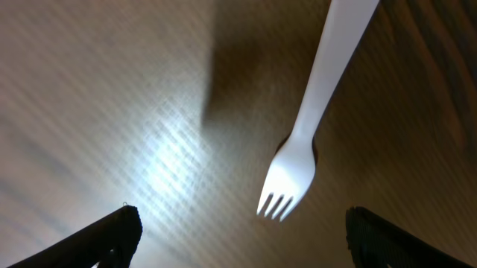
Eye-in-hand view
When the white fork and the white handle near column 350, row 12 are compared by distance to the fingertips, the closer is the white fork.
